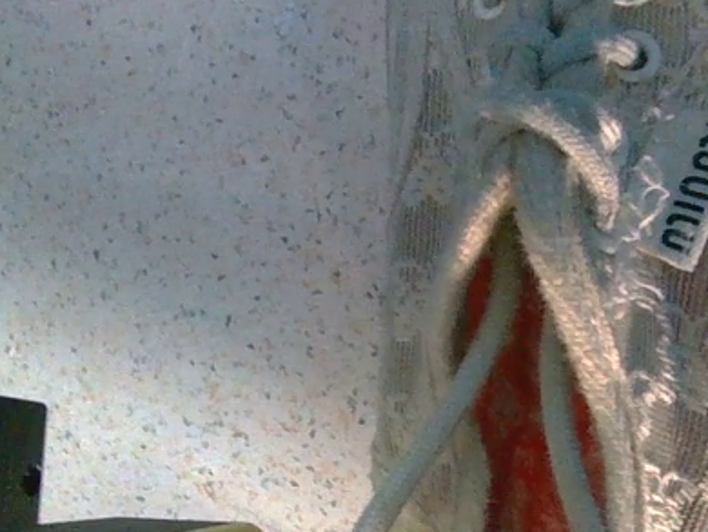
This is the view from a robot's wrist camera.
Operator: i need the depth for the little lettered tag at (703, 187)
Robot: 104 mm
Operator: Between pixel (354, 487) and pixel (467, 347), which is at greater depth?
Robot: Pixel (354, 487)
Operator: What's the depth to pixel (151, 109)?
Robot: 262 mm
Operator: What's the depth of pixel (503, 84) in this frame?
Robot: 112 mm
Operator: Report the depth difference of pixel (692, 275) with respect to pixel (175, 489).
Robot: -150 mm
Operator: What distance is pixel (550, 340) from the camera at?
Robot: 103 mm
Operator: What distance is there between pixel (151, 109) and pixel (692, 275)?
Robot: 207 mm
